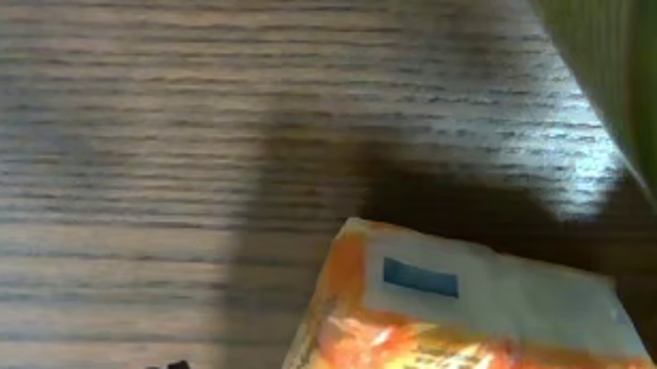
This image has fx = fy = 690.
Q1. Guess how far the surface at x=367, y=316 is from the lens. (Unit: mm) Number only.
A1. 100

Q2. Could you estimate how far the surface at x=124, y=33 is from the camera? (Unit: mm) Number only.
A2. 102

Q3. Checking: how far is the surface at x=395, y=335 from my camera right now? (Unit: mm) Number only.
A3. 100

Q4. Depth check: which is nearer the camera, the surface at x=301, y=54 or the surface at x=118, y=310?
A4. surface at x=301, y=54

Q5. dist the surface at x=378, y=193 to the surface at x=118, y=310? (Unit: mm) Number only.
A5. 53

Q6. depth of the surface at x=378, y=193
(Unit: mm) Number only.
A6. 117

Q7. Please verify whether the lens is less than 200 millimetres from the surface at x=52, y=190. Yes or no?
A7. Yes

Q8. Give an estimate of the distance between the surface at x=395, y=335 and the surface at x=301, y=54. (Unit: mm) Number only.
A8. 43

